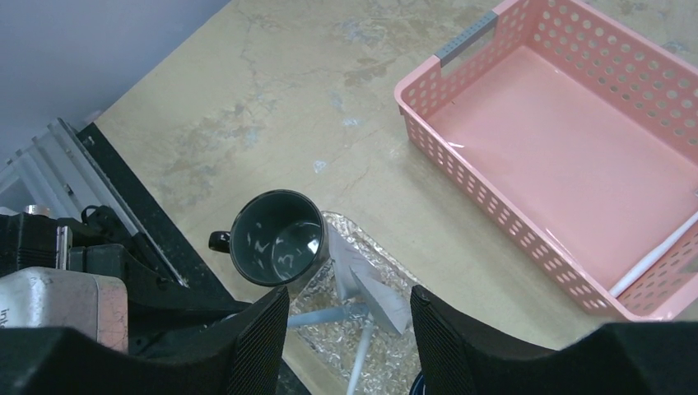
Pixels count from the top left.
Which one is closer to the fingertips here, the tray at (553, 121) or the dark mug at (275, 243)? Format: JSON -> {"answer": "dark mug"}
